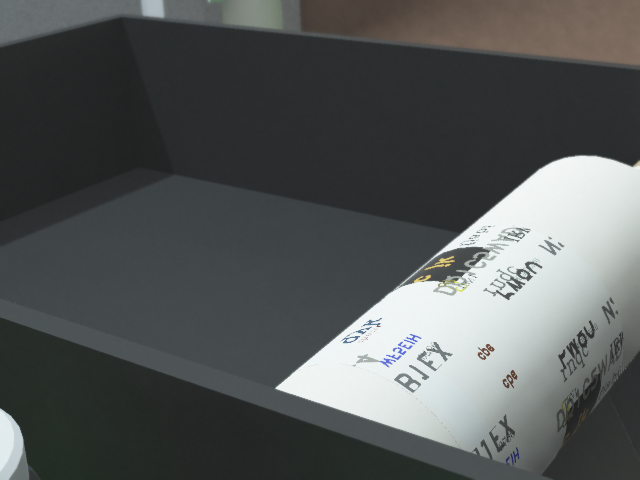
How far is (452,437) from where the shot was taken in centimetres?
36.2

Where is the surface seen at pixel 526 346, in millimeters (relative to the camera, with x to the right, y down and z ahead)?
(72, 37, 401)

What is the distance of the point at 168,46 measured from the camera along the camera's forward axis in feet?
2.710

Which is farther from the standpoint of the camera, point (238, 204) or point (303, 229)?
point (238, 204)

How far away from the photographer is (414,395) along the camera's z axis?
0.365 m

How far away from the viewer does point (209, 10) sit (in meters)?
4.485

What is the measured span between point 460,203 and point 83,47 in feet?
0.985

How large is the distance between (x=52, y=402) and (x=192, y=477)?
5.9cm

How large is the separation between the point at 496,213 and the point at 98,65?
443 millimetres

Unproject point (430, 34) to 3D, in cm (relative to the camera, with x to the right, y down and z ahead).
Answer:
(42.5, -79.1, 439.9)

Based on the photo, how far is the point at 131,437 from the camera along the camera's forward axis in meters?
0.342

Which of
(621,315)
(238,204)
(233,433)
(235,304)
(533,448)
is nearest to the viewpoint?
(233,433)

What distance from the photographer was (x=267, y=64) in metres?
0.776

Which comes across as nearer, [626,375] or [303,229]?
[626,375]

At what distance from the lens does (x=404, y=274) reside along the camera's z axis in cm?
67.0

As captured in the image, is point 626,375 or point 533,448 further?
point 626,375

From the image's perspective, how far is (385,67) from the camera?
719 mm

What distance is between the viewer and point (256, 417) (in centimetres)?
30.5

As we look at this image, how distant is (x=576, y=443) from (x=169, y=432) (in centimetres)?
21.3

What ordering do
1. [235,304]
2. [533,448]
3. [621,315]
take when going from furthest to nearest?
[235,304] > [621,315] > [533,448]

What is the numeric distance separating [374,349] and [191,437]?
8.3 cm

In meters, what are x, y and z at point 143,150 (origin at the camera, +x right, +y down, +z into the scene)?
(-0.136, -0.069, 0.878)

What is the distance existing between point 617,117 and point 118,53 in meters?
0.386
